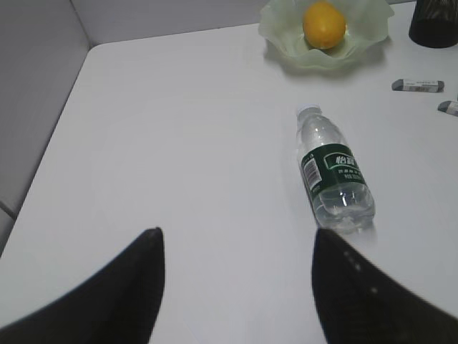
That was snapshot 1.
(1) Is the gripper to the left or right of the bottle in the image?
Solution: left
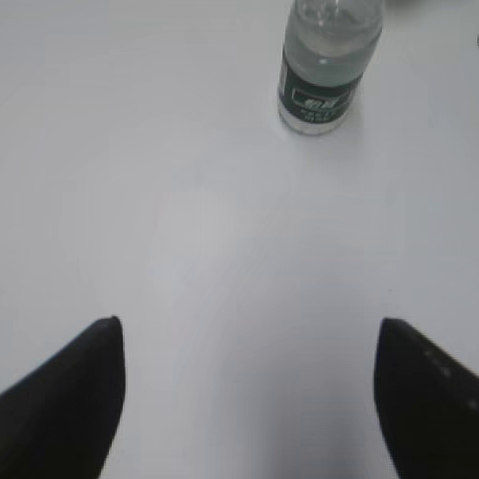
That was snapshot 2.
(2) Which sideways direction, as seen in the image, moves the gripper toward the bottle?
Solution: right
